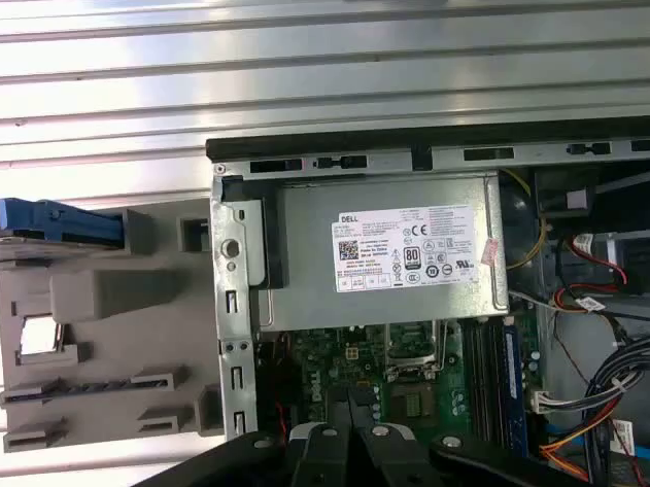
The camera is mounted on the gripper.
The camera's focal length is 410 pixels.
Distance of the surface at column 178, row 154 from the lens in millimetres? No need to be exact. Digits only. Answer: 379
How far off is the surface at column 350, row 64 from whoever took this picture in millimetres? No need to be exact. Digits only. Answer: 389
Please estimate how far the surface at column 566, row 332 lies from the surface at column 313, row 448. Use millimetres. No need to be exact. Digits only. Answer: 353
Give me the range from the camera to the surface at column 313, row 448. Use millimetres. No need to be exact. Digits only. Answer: 100
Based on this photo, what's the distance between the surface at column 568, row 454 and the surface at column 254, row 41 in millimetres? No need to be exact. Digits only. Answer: 452
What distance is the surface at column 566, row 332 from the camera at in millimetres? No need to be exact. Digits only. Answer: 372
